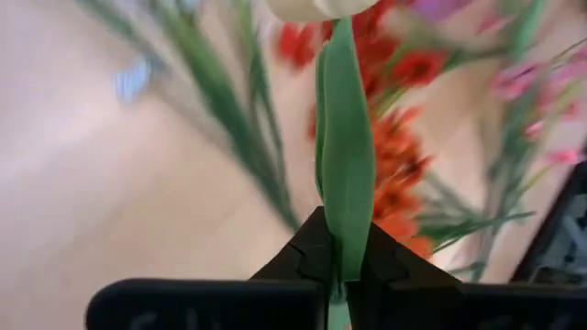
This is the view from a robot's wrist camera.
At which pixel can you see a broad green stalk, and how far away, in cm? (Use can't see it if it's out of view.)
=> 345,165, 7.9 centimetres
